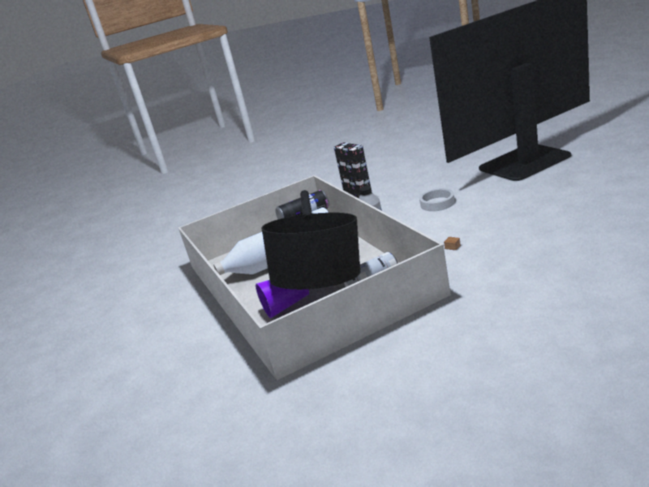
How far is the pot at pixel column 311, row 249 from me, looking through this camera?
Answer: 1.23 meters
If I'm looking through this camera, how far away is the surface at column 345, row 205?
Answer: 1.62 meters
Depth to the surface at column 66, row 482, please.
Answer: 1.06 meters
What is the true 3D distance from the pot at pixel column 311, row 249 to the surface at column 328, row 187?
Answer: 0.49 meters
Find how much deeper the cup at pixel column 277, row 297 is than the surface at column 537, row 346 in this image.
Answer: 0.23 meters
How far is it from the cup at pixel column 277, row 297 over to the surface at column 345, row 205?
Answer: 0.39 meters
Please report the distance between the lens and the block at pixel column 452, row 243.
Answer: 1.46 meters
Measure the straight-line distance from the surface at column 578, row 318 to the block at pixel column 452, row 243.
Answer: 0.38 meters
